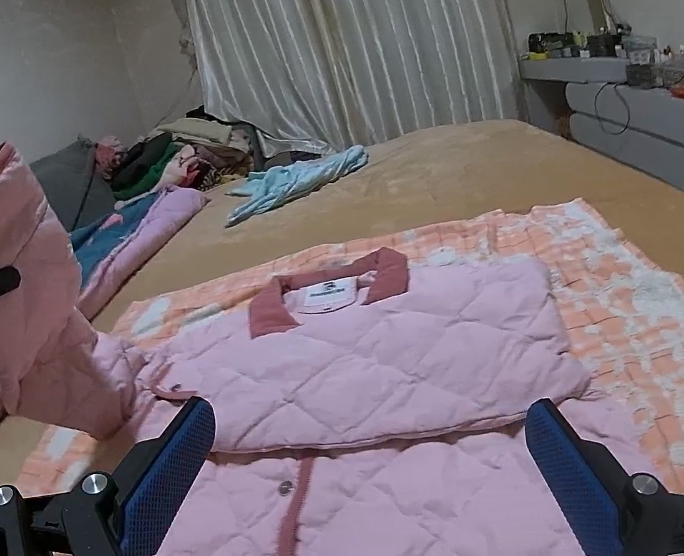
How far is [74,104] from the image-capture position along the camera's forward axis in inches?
76.31

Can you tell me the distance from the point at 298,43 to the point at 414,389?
2651 millimetres

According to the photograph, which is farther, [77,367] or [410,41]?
[410,41]

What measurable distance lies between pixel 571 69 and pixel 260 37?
2.023 m

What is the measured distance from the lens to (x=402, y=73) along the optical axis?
2366 millimetres

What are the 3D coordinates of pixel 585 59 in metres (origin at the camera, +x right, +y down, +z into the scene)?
(1.279, -1.214, 1.513)

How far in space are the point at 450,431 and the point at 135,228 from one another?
1266 mm

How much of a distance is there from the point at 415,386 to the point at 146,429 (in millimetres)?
302

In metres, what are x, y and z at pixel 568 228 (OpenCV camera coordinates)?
(0.359, -0.084, 0.532)

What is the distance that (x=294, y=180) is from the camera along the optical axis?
3.775 ft

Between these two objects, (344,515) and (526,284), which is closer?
(344,515)

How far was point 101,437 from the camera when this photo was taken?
0.387 meters

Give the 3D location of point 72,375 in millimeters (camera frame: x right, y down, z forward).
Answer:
(-296, 100, 331)

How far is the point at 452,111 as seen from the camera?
2.462m

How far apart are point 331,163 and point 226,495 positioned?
1.081 m

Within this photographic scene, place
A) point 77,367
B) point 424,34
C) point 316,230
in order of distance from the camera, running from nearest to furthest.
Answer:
point 77,367 < point 316,230 < point 424,34

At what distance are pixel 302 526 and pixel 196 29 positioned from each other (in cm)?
302.5

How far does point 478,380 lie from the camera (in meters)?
0.294

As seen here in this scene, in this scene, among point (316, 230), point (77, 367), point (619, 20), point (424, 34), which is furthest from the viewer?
point (424, 34)

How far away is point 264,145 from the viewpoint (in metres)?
2.627

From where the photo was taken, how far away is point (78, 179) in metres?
1.723

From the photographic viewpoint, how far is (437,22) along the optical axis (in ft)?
7.073

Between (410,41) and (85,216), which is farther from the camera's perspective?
(410,41)
